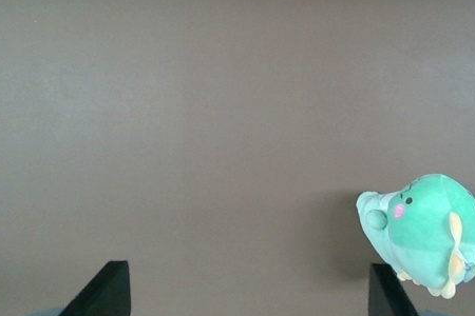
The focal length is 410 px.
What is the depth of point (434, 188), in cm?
44.2
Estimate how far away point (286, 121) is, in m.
0.600
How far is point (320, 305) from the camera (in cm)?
58.8
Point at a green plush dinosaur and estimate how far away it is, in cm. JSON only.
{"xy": [426, 228], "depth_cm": 42.6}
